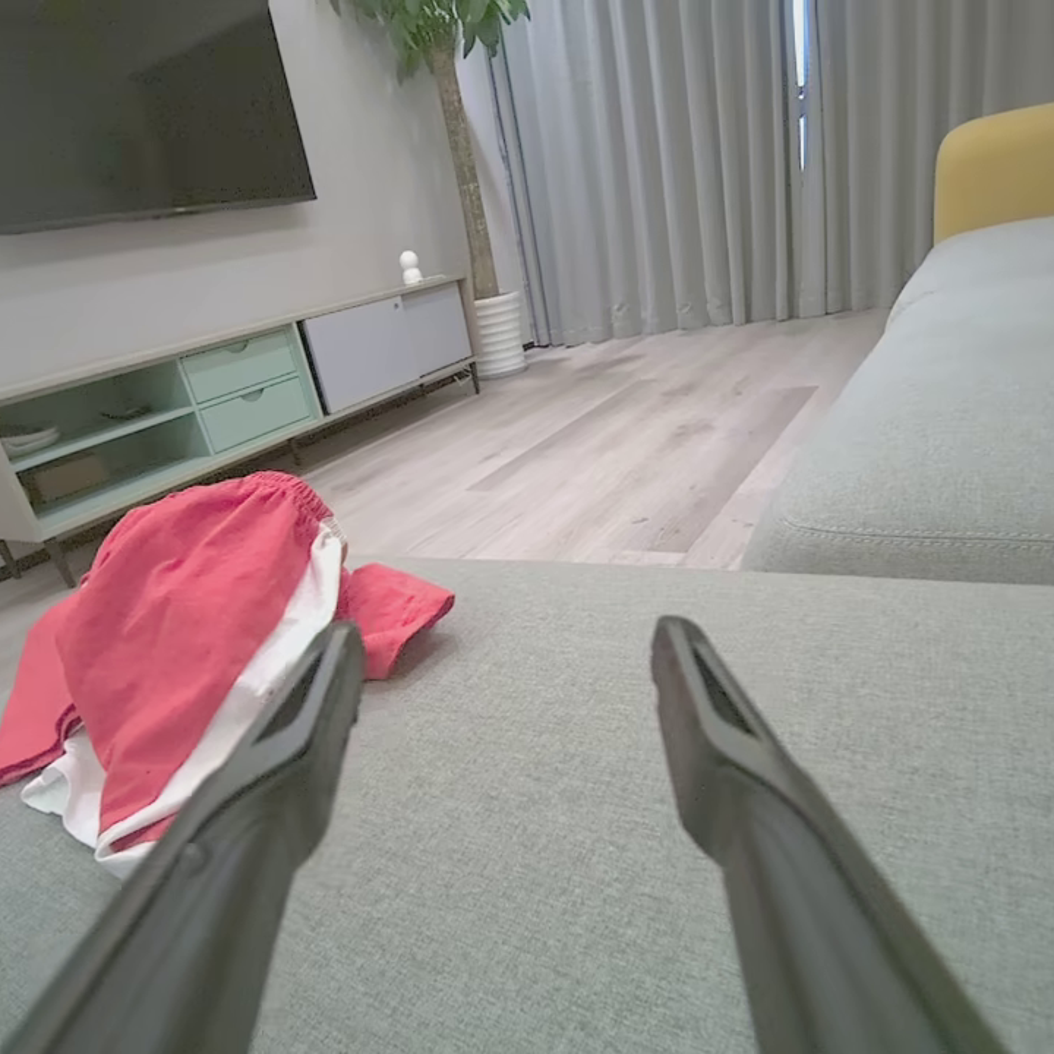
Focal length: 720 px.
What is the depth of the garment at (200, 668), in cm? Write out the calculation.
Physical span ≈ 20.5 cm
Edge pixels: (68, 831), (329, 510)
Span in pixels = √((329 − 68)² + (831 − 510)²) = 414 px
Depth = focal length × physical span ÷ span in pixels = 720 × 20.5 ÷ 414 = 35.7 cm
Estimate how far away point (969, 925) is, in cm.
19.2
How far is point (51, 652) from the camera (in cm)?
40.4
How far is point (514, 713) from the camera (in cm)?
32.3
